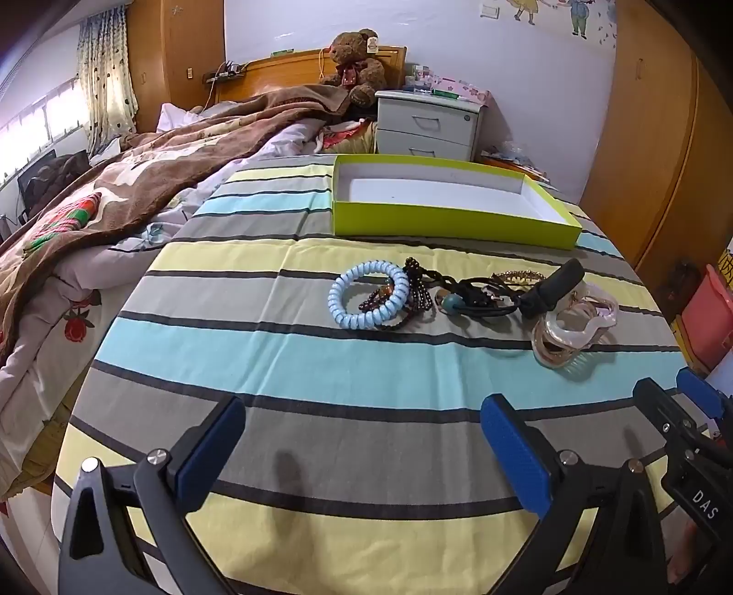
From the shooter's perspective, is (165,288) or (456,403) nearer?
(456,403)

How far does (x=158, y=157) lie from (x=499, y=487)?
50.43 inches

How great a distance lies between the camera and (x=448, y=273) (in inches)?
8.56

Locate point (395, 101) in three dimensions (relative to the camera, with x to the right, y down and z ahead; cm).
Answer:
(12.4, -81.0, 83.7)

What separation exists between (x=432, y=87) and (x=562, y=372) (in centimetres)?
132.7

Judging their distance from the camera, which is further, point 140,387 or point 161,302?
point 161,302

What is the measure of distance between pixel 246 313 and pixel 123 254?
15.29 inches

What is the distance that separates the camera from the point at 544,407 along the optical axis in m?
0.141

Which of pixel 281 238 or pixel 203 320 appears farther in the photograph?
pixel 281 238

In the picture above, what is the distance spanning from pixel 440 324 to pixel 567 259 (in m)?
0.197

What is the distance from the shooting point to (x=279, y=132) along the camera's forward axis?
683 mm

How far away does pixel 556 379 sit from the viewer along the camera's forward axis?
0.502 ft

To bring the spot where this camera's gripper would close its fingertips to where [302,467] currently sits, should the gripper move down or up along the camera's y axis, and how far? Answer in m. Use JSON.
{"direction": "down", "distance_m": 0.039}

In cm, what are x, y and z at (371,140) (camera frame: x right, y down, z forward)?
(3.6, -70.8, 98.7)

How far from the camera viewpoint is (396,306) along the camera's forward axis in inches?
6.65

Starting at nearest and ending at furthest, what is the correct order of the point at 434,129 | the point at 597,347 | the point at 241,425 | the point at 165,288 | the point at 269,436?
the point at 241,425 < the point at 269,436 < the point at 597,347 < the point at 165,288 < the point at 434,129

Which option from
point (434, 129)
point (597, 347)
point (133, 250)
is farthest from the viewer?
point (434, 129)

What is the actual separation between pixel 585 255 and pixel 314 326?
0.319m

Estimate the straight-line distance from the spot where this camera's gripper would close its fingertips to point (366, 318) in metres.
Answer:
0.049

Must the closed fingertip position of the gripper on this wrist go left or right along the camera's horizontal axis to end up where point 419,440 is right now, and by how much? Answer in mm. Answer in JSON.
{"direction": "right", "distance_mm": 29}

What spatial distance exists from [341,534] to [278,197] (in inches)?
12.90

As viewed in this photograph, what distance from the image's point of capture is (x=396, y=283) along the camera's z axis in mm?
177

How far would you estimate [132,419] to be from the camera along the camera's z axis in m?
0.123

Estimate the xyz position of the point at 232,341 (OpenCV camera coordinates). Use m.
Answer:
(-0.084, 0.017, 0.167)

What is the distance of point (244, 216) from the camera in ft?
0.896

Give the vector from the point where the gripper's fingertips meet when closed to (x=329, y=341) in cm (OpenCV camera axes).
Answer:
(-2.0, -1.8, 4.0)

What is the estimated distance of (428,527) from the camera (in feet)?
0.328
